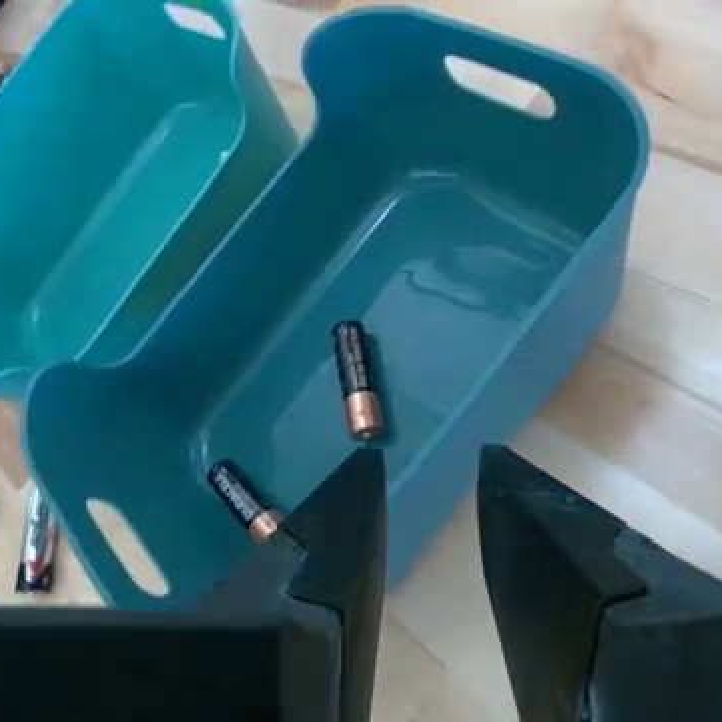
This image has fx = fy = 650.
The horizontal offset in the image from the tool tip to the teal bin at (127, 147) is fifteen centimetres to the left.
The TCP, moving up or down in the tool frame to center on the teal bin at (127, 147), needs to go four centimetres up.
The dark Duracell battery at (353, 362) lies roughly fifteen centimetres from the fingertips.
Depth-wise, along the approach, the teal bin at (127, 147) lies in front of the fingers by thirty centimetres.
